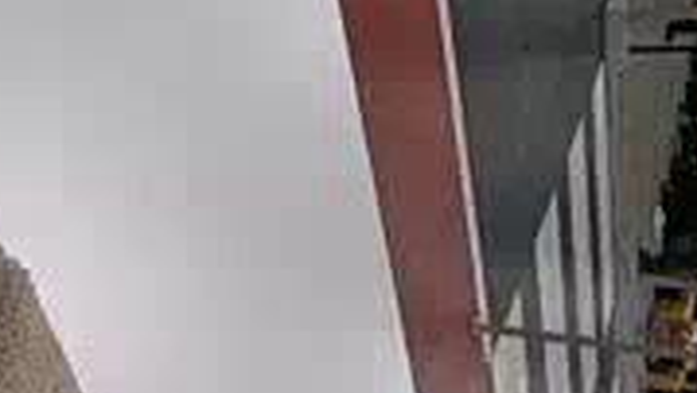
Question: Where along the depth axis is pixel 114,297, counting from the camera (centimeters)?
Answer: It's about 26.3 centimeters away.

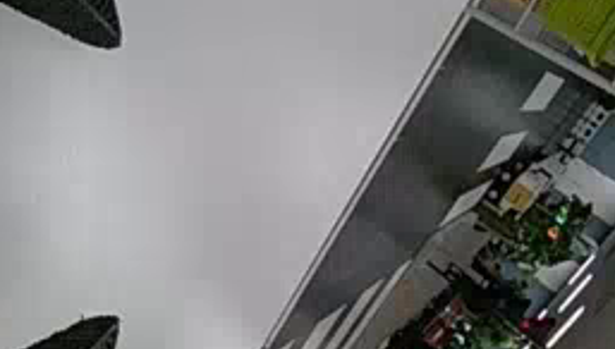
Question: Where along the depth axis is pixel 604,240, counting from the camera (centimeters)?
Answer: It's about 1004.5 centimeters away.

